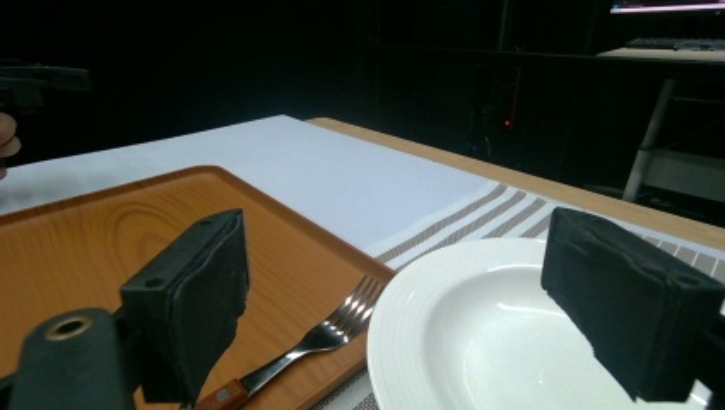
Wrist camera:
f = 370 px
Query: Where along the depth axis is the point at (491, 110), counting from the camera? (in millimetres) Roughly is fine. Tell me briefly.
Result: I'd estimate 1807 mm.
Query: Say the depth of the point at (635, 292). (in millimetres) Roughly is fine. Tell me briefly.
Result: About 69 mm from the camera.
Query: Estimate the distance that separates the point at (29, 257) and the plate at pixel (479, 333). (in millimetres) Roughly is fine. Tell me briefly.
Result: 370 mm
